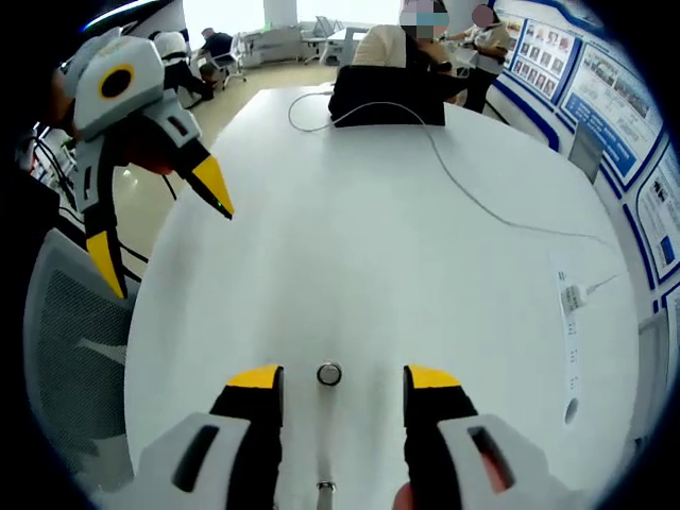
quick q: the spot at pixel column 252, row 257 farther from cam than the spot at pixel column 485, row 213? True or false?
False.
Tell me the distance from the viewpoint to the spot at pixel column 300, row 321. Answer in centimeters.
19.3 cm.
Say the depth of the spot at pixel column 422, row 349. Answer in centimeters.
18.5 cm.
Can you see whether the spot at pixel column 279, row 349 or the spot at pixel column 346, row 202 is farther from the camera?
The spot at pixel column 346, row 202.
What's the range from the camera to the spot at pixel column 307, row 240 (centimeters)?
22.9 cm.
